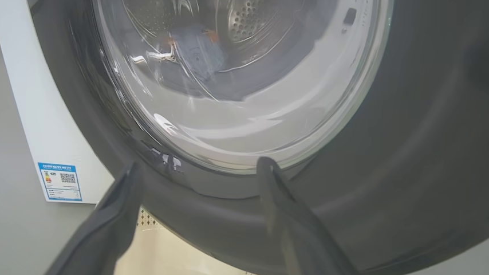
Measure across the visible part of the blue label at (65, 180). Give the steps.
Physical size ≈ 6.9 cm
Edges: (44, 185), (78, 178)
Apparent size = √((78 − 44)² + (185 − 178)²) = 35 px
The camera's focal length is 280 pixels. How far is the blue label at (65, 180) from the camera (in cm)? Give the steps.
Depth = focal length × physical size / apparent size = 280 × 6.9 / 35 = 55.2 cm
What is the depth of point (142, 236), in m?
0.553
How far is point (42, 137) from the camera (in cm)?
46.1
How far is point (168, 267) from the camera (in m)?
0.514
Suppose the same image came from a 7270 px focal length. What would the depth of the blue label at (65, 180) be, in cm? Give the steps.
Depth = focal length × physical size / apparent size = 7270 × 6.9 / 35 = 1433.2 cm
